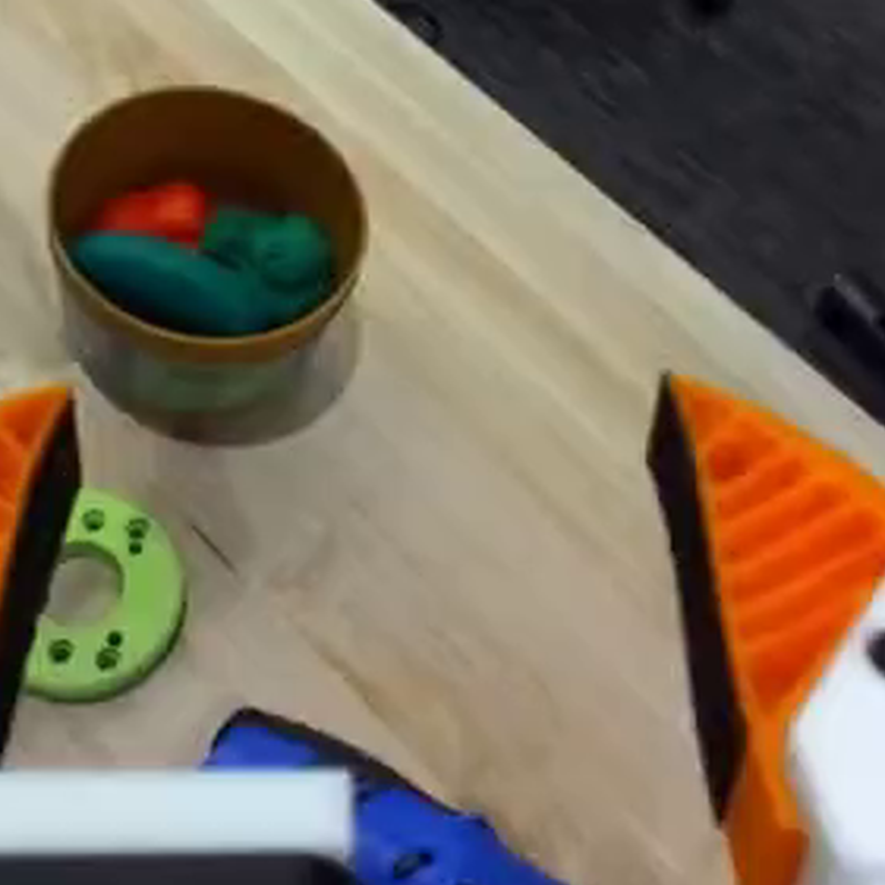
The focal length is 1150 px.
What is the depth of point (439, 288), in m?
0.621
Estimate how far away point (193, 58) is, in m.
0.677
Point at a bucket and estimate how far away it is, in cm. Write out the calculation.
Position in the image: (203, 137)
Edges: (206, 89), (206, 411)
Apparent size = 411 - 89 = 322 px
Real size: about 14.9 cm
Depth = focal length * real size / apparent size = 1150 * 14.9 / 322 = 53.2 cm
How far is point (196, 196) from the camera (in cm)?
54.0
